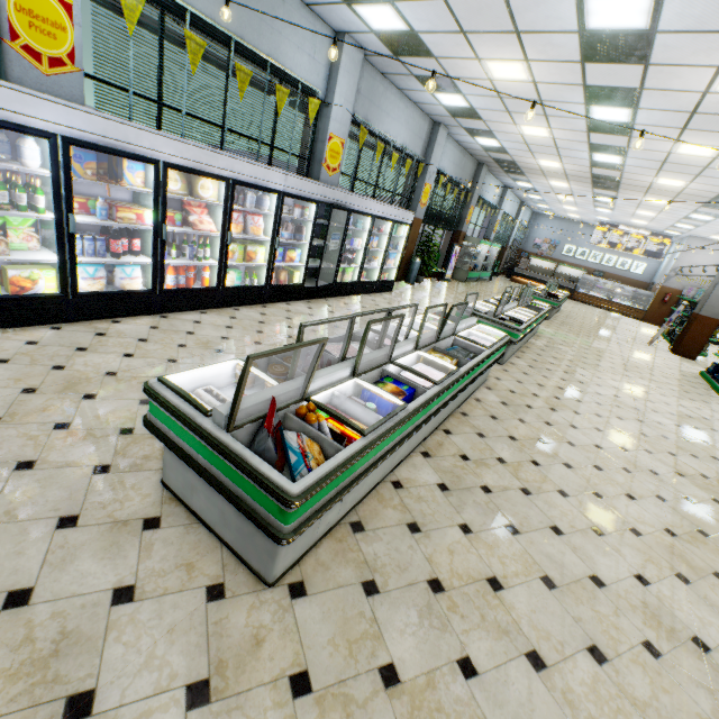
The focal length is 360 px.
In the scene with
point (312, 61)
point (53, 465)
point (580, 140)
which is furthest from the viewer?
point (580, 140)

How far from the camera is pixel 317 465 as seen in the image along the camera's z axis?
6.57ft

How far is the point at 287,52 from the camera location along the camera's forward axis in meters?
6.36

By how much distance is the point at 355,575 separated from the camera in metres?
2.23

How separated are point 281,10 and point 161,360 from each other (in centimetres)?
620

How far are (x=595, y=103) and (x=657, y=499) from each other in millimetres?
7455

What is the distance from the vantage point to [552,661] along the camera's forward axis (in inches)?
80.5

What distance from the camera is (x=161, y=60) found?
4.84 meters

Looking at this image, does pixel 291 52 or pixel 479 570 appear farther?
pixel 291 52

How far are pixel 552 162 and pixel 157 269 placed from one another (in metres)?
13.1

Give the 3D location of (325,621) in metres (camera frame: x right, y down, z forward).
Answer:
(-0.19, 1.42, 1.94)

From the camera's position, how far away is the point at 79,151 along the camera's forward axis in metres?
3.77

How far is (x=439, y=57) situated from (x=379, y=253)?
13.8 feet

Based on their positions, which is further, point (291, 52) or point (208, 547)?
point (291, 52)

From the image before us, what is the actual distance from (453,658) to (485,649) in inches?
8.7

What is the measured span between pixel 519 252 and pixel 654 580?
2996cm

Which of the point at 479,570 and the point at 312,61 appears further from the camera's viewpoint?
the point at 312,61

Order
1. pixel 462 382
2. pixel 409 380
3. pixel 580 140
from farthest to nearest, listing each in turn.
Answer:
pixel 580 140, pixel 462 382, pixel 409 380

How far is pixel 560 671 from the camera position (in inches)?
78.9

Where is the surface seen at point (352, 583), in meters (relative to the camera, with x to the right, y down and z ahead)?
(-0.04, 1.36, 2.18)

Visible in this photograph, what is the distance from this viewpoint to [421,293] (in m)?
11.9

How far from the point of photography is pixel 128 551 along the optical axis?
2033 millimetres

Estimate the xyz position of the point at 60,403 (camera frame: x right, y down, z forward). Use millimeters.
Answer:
(-2489, 369, 2988)
